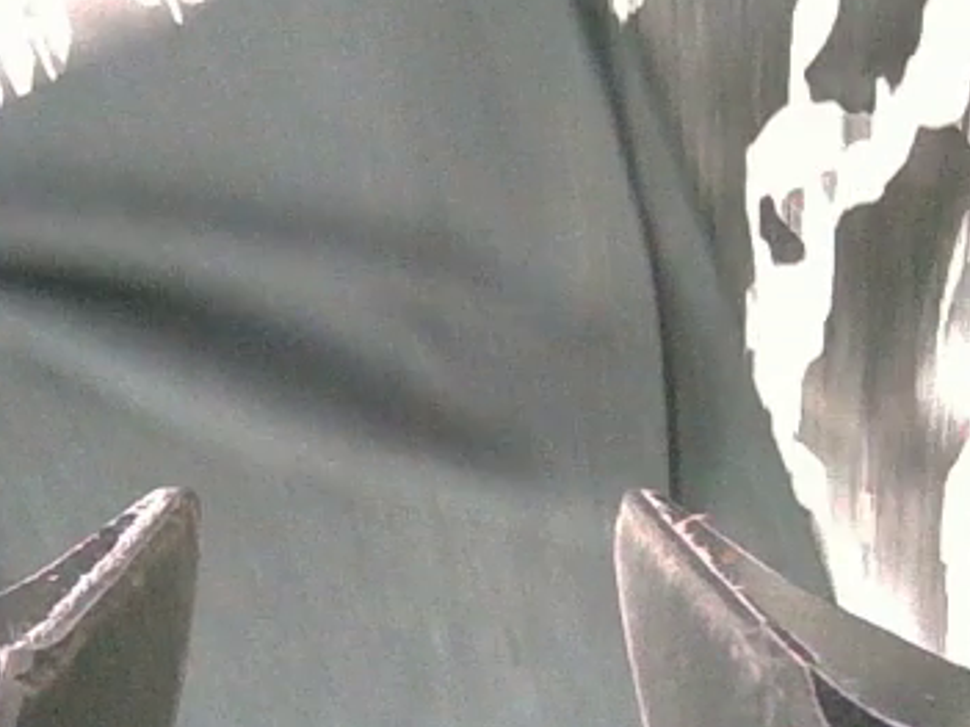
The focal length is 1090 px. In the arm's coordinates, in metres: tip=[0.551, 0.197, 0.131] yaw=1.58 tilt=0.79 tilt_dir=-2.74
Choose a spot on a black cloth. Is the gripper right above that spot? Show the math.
Black cloth: pixel (341, 255)
Spot straight below the gripper: (591, 387)
Error right in the image: about -0.064 m
Error up in the image: about 0.031 m
Image right, in the arm's axes = (cos(yaw), sin(yaw)) = (cos(1.58), sin(1.58)) = (-0.009, 1.000)
Image up, in the arm's axes = (-sin(yaw), cos(yaw)) = (-1.000, -0.009)
Move = error right * image right + error up * image up = -0.064 * (-0.009, 1.000) + 0.031 * (-1.000, -0.009) = (-0.030, -0.064) m
Goal = tip + move = (0.551, 0.197) + (-0.030, -0.064) = (0.521, 0.133) m
Length of the move = sqrt((-0.030)^2 + (-0.064)^2) = 0.071 m
Lined up (within 0.02 m)? 0.071 >= 0.02, so no
